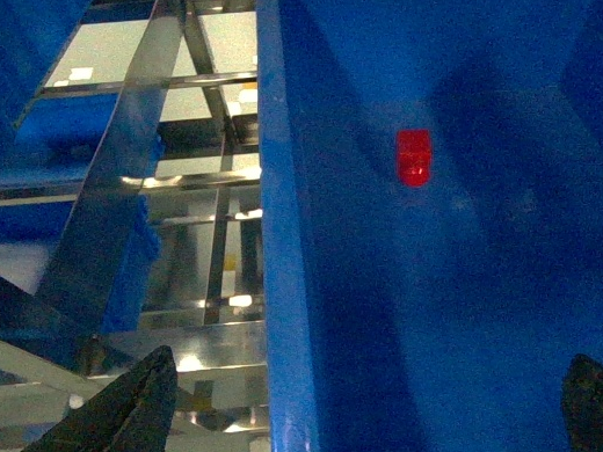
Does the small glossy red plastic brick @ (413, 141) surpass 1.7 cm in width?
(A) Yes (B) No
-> (A)
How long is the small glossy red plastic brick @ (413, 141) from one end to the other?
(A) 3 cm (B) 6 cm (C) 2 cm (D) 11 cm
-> (B)
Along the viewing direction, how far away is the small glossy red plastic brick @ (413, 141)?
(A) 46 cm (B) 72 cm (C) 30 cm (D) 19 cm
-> (A)
